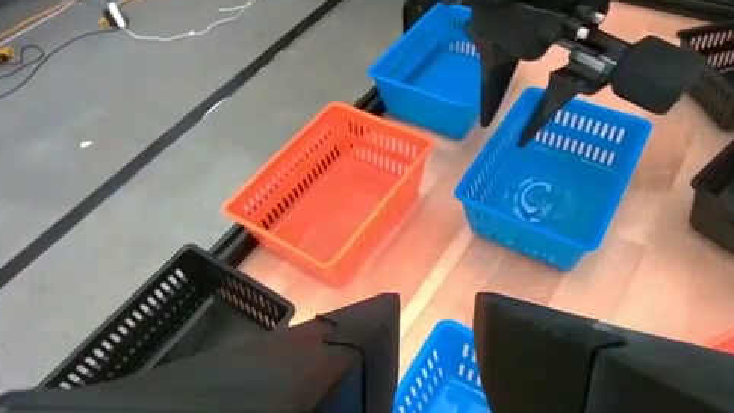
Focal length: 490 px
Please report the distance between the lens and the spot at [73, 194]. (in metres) 1.65 meters
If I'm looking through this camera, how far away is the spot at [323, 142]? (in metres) 0.51 meters
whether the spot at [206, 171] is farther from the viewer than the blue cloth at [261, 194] I can't tell, because I don't see any blue cloth.
